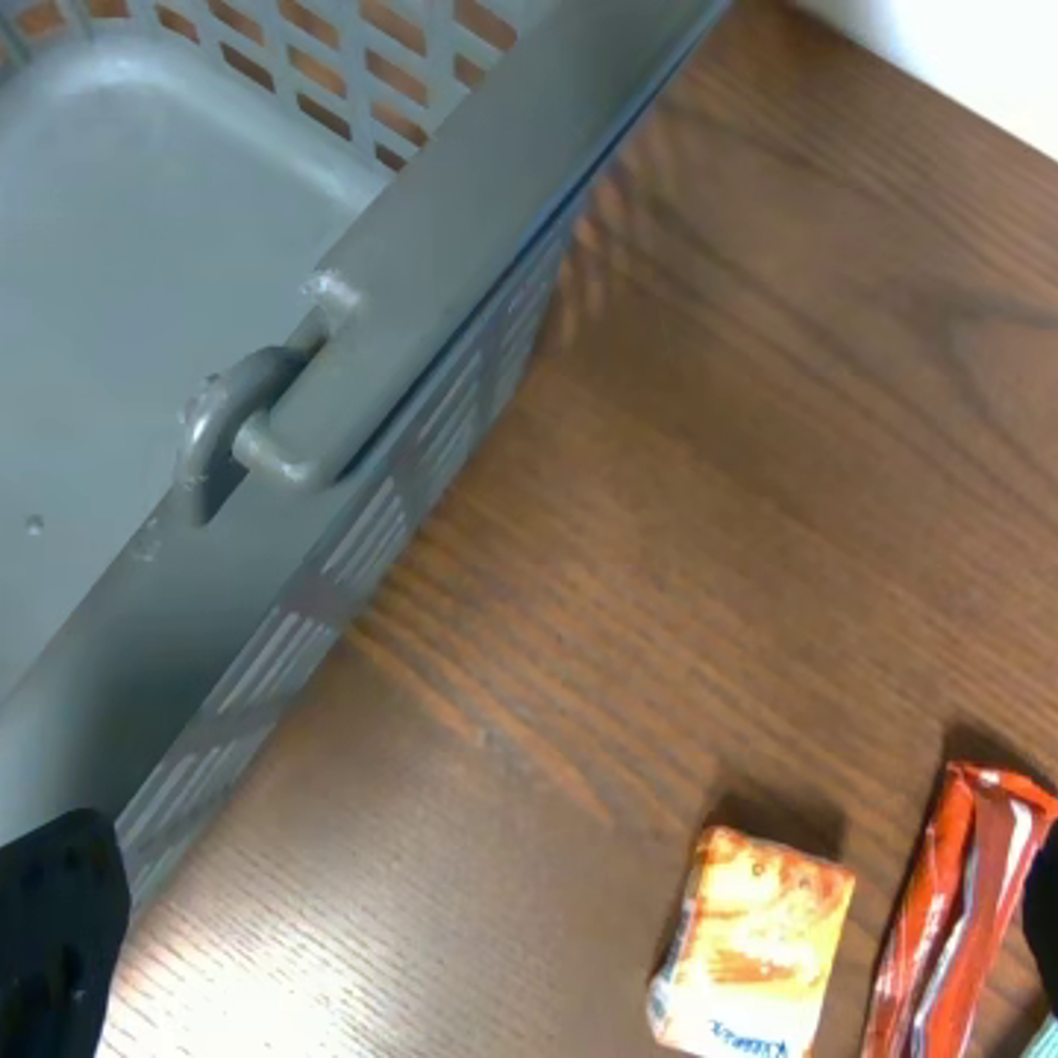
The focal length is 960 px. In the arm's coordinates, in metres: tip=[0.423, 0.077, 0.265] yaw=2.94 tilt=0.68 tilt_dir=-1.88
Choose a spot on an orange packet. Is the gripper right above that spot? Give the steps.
Orange packet: at (742, 983)
Spot straight below the gripper: (501, 778)
Error right in the picture ≈ 0.082 m
Error up in the picture ≈ -0.067 m
Picture right, in the arm's axes = (cos(yaw), sin(yaw)) = (cos(2.94), sin(2.94)) = (-0.980, 0.200)
Picture up, in the arm's axes = (-sin(yaw), cos(yaw)) = (-0.200, -0.980)
Move = error right · picture right + error up · picture up = 0.082 · (-0.980, 0.200) + (-0.067) · (-0.200, -0.980) = (-0.067, 0.082) m
Target = tip + move = (0.423, 0.077) + (-0.067, 0.082) = (0.356, 0.159) m
Length of the move = √((-0.067)² + 0.082²) = 0.106 m
Lined up (within 0.02 m)? 0.106 ≥ 0.02, so no
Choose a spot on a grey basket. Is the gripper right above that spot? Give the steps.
Grey basket: at (10, 553)
Spot straight below the gripper: (501, 778)
Error right in the picture ≈ -0.167 m
Error up in the picture ≈ 0.074 m
Picture right, in the arm's axes = (cos(yaw), sin(yaw)) = (cos(2.94), sin(2.94)) = (-0.980, 0.200)
Picture up, in the arm's axes = (-sin(yaw), cos(yaw)) = (-0.200, -0.980)
Move = error right · picture right + error up · picture up = -0.167 · (-0.980, 0.200) + 0.074 · (-0.200, -0.980) = (0.149, -0.106) m
Target = tip + move = (0.423, 0.077) + (0.149, -0.106) = (0.572, -0.029) m
Length of the move = √(0.149² + (-0.106)²) = 0.183 m
Lined up (within 0.02 m)? 0.183 ≥ 0.02, so no
